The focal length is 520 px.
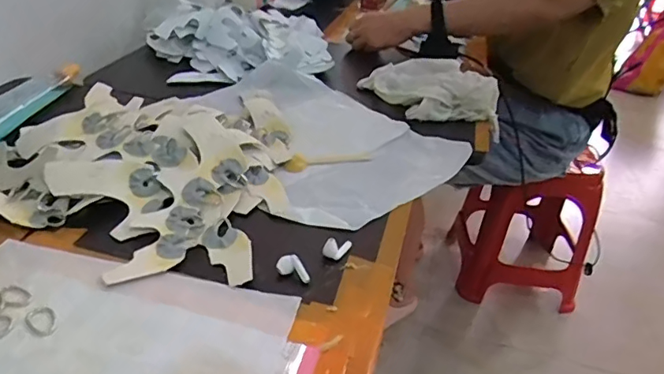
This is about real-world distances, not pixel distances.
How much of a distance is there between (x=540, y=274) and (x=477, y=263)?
0.175m

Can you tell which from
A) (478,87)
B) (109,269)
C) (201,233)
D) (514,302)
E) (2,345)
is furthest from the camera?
(514,302)

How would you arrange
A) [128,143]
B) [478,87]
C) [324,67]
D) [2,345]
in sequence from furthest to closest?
[324,67] → [478,87] → [128,143] → [2,345]

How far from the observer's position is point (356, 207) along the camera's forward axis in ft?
1.800

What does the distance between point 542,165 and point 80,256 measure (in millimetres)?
1083

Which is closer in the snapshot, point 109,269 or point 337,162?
point 109,269

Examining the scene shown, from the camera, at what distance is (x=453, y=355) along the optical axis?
4.482 ft

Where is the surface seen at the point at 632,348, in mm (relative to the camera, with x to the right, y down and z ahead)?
(831, 447, 1440)

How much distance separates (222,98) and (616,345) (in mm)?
1297

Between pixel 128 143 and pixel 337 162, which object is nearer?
pixel 128 143

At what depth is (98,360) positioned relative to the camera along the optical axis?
1.178 feet

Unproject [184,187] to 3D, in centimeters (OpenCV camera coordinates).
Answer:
(-14.7, 0.0, 51.7)

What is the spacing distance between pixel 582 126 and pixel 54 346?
124.2 centimetres

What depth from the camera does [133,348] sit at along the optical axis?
1.212ft

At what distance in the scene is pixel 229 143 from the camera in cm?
55.8

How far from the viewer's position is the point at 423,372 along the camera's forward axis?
1268mm

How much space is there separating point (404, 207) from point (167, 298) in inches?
10.64

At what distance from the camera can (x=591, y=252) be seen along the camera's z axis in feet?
5.197

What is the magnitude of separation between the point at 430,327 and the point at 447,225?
49.1cm

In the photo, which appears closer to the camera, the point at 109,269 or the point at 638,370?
the point at 109,269

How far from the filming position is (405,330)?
138.6 centimetres

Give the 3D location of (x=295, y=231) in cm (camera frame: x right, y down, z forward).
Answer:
(-3.6, 4.3, 50.7)

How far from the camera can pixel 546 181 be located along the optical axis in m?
1.301
